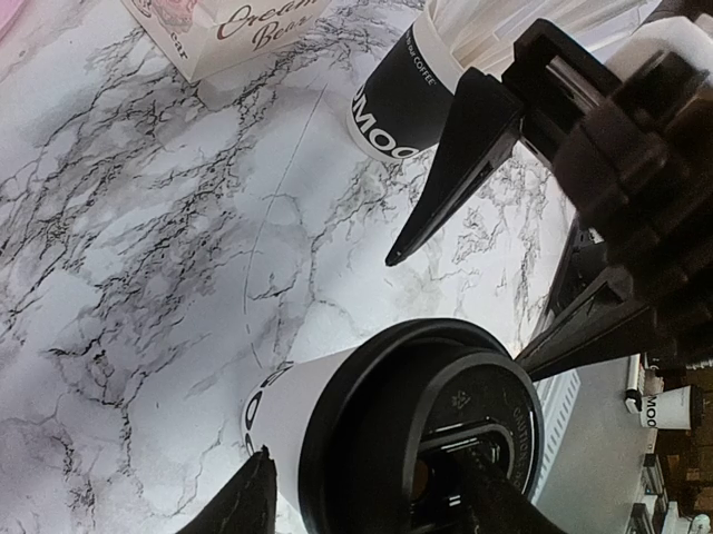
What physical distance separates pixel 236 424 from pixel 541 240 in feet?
1.208

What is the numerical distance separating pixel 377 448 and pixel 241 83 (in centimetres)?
23.7

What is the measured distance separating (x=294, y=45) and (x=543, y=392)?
1.294ft

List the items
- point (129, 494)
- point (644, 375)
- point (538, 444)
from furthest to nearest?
point (644, 375) → point (129, 494) → point (538, 444)

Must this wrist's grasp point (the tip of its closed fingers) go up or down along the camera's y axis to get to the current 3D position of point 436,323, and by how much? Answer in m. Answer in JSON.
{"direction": "up", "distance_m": 0.039}

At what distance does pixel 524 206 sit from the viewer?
15.48 inches

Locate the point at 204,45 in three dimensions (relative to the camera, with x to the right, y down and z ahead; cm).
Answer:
(-8.9, -12.9, 17.2)

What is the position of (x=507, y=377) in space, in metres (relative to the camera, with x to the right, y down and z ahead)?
(0.044, 0.031, 0.105)

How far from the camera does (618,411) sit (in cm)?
46.4

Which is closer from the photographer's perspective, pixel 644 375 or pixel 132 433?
pixel 132 433

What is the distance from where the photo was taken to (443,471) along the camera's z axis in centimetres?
8.8

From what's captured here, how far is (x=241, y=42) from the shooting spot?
197 millimetres

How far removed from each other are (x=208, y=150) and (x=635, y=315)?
8.73 inches

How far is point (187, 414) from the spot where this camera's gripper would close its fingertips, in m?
0.113

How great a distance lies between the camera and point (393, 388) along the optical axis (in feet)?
0.292

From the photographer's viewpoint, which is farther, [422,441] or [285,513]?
[285,513]

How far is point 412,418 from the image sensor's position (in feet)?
0.259

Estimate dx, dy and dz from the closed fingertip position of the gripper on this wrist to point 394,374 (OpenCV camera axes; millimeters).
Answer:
(7, -28, 0)

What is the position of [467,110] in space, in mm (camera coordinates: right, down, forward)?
(33, -51, 107)

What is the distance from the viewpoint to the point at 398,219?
27.3 centimetres

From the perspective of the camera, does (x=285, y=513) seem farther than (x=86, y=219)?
Yes

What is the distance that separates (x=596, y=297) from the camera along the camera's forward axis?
0.130 metres

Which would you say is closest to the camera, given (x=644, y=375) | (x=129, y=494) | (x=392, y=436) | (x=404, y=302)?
(x=392, y=436)

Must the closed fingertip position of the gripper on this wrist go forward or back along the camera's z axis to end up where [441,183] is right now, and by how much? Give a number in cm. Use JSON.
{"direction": "forward", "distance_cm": 2.8}

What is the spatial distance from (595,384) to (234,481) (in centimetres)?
49.6

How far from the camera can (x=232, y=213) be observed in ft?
0.661

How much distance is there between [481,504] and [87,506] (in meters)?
0.175
